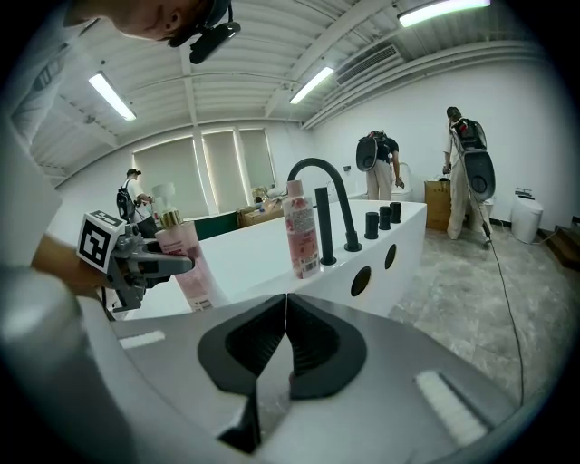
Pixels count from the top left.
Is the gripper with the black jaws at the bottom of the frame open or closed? Its jaw tips are together, so it looks closed.
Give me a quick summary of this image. A fisheye wrist-cam view of a person using hand-held grippers at a white bathtub with black fixtures and pink bottles, with other people wearing backpacks in the room behind.
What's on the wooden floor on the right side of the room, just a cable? The floor is grey and stone-like, not wooden.
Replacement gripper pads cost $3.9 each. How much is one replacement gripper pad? One replacement pad costs $3.9.
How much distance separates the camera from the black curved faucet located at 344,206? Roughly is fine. 0.3 m
